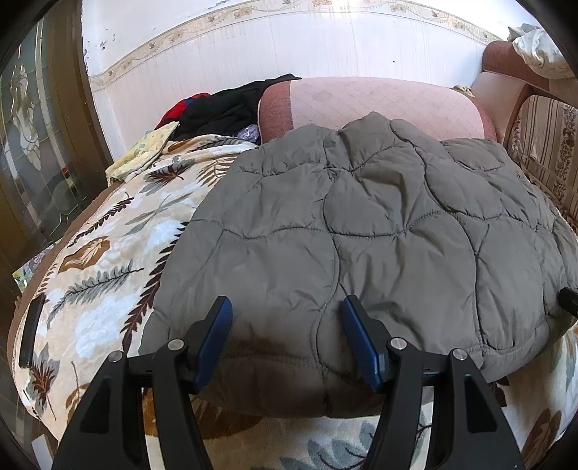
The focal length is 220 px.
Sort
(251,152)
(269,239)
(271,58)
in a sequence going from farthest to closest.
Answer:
(271,58), (251,152), (269,239)

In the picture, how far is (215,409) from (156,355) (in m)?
0.117

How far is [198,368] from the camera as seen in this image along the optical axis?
65 millimetres

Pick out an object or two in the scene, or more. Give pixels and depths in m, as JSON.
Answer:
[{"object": "leaf blanket", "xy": [108, 274], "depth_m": 0.265}, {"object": "jacket", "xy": [379, 231], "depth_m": 0.143}]

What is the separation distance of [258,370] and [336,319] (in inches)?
1.95

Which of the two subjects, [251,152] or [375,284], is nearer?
[375,284]

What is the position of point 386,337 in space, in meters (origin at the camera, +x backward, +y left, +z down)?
(-0.077, -0.039, 0.038)

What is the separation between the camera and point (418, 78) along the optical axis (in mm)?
591

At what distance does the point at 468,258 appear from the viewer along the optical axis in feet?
0.342

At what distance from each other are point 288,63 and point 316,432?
3.151 ft

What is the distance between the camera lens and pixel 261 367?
0.103 meters

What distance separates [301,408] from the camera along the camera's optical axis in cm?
9.3

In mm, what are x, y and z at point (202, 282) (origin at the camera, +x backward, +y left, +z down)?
(-143, 58, 27)

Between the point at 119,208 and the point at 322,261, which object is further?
the point at 119,208

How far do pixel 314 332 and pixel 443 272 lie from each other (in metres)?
0.081

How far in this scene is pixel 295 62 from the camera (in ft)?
2.065

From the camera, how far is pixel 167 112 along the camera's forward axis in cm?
69.4

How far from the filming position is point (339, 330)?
10.6 centimetres
